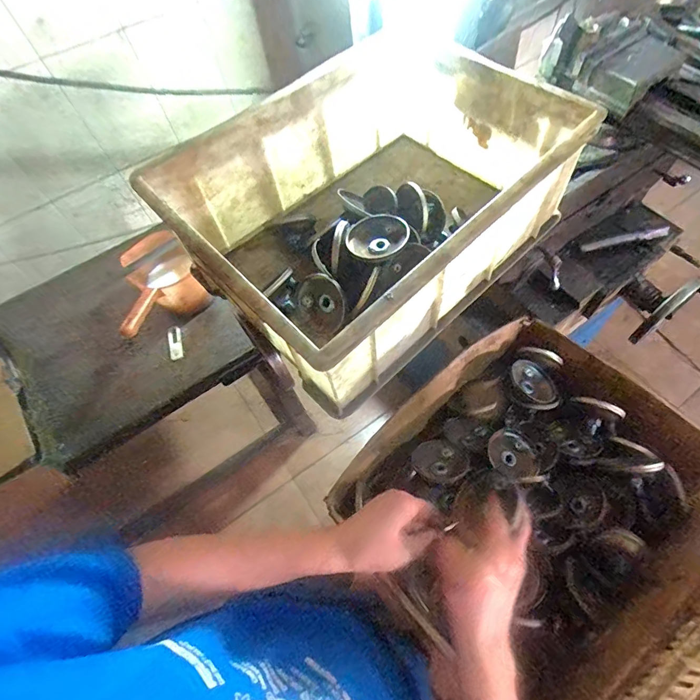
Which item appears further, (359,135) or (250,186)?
(359,135)

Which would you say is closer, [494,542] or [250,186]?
[494,542]

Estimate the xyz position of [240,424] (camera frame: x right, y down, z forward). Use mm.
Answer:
(-410, 287, 1587)

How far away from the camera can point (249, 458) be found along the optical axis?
141.4 cm

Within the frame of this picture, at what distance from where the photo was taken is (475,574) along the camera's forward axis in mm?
333

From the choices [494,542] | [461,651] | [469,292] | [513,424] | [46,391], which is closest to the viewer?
[461,651]

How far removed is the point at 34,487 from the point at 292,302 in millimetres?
701

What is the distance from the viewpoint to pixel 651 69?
60.2cm

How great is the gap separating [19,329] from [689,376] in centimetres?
205.8

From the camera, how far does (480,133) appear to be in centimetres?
61.1

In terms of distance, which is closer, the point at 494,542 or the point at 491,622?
the point at 491,622

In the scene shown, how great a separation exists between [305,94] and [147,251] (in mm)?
544

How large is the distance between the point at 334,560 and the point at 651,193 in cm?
215.4

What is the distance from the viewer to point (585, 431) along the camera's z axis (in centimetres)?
59.7

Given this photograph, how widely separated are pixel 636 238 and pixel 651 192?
1343 mm

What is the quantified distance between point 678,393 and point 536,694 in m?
1.392

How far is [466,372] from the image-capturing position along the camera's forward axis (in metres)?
0.671

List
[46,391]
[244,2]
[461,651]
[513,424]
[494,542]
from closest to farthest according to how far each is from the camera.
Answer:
[461,651] < [494,542] < [513,424] < [46,391] < [244,2]

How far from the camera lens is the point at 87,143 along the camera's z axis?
1.344 meters

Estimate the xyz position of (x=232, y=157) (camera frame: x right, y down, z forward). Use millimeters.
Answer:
(-151, -251, 559)

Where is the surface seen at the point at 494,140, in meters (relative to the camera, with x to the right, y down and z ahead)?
(0.214, -0.306, 0.602)

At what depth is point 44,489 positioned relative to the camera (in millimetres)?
871

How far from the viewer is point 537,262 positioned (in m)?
0.766
